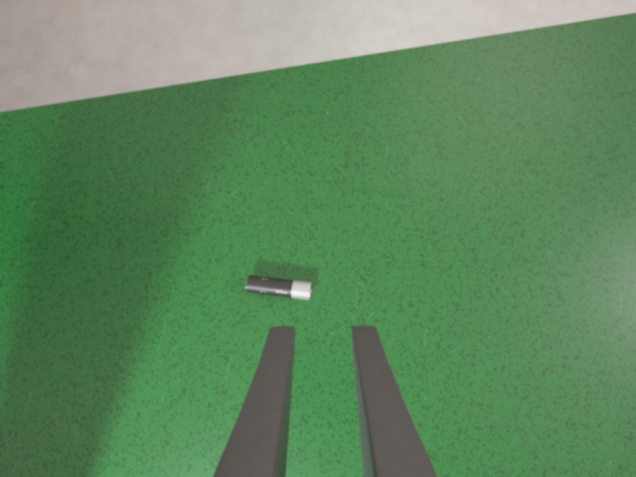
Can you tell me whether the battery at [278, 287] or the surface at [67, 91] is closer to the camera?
battery at [278, 287]
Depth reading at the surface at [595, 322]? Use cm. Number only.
41.4
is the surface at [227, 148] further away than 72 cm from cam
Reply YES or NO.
NO
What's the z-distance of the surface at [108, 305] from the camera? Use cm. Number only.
43.1
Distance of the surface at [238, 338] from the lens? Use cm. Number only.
41.9
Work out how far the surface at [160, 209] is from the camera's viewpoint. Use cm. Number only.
45.4
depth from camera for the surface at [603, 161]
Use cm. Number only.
45.3
